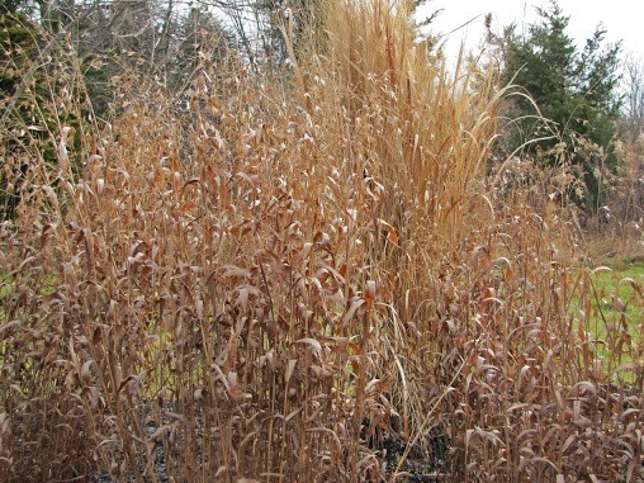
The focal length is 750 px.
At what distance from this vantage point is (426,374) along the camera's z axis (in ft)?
9.79

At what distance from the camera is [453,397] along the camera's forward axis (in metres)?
2.76

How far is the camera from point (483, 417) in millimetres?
2304

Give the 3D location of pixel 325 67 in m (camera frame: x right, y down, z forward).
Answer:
(0.02, -1.02, 4.44)

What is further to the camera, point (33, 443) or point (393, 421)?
point (393, 421)

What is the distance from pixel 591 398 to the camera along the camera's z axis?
2022 millimetres

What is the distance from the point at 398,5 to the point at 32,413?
2854mm

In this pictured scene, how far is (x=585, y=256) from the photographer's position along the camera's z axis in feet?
7.55

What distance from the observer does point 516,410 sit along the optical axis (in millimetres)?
2207

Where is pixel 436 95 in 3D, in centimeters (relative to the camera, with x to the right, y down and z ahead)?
(58, -74, 382)

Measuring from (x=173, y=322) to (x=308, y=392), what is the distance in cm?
39

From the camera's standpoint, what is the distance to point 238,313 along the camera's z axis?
6.08ft

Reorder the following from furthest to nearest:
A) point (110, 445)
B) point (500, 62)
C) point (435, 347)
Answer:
point (500, 62) > point (435, 347) > point (110, 445)

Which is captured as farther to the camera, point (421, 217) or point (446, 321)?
point (421, 217)

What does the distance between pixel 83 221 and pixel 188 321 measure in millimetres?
481

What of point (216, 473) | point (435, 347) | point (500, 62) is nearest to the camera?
point (216, 473)

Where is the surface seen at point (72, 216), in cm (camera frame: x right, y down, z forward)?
(-75, -8, 228)

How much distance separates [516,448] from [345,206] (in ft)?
2.70

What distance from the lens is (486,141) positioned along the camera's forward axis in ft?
12.9

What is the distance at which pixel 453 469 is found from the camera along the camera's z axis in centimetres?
246

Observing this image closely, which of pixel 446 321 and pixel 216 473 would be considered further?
pixel 446 321

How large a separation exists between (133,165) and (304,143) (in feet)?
3.09

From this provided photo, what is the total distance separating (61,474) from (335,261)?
1315mm
